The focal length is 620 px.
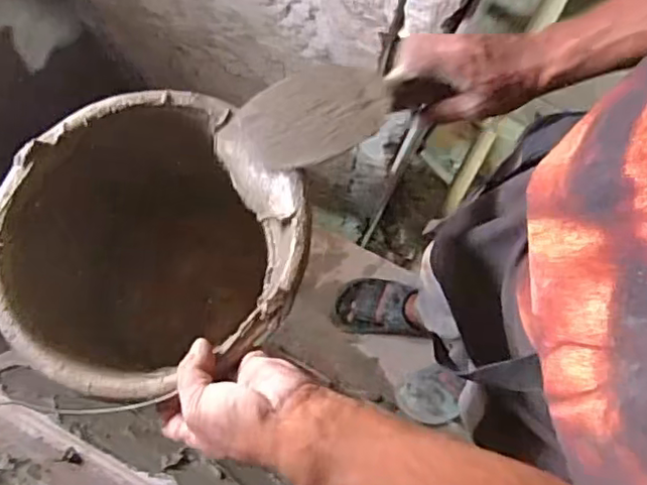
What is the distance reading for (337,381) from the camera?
129.5 cm

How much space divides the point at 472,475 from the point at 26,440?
1.775 ft

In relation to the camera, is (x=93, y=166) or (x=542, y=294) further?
(x=93, y=166)

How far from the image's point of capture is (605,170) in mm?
287

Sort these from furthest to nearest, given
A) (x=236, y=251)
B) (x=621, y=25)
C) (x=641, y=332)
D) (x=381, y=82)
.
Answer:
(x=236, y=251) → (x=381, y=82) → (x=621, y=25) → (x=641, y=332)

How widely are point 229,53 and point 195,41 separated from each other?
9.0 centimetres

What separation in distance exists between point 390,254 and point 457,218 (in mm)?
1888

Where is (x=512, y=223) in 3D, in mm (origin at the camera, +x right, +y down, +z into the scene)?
(144, -15, 479)

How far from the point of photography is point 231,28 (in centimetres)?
106.7

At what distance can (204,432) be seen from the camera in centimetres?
38.1

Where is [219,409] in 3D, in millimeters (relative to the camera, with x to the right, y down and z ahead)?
(-62, 100, 373)

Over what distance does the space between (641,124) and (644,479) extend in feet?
0.504

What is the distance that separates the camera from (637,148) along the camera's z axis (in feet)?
0.878

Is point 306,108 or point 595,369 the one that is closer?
point 595,369

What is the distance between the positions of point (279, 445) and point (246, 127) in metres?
0.247

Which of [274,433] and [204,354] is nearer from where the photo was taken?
[274,433]

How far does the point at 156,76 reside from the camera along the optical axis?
1.471m

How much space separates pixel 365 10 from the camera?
0.788 metres

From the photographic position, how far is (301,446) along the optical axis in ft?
1.194

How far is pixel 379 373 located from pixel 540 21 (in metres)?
0.975

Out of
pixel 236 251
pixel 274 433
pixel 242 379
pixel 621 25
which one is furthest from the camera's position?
pixel 236 251

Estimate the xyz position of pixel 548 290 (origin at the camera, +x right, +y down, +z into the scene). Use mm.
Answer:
(125, 27, 347)

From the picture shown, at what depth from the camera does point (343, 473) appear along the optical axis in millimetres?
357
